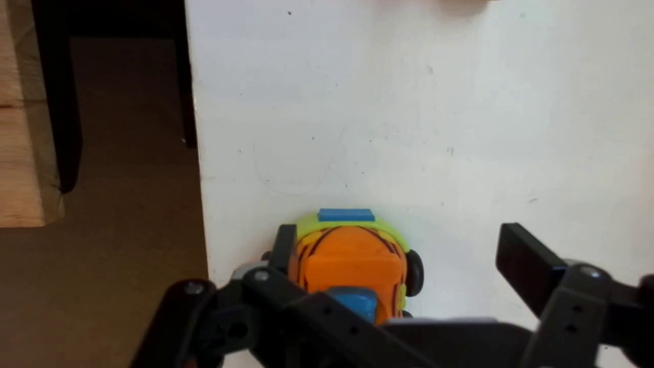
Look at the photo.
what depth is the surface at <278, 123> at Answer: Roughly 21.4 cm
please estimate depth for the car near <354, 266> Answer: Roughly 17.9 cm
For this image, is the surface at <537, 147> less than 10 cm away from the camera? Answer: No
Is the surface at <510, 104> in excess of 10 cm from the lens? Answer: Yes
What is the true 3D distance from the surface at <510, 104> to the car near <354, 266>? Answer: Roughly 13.5 cm
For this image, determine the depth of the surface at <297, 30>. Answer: Roughly 20.3 cm
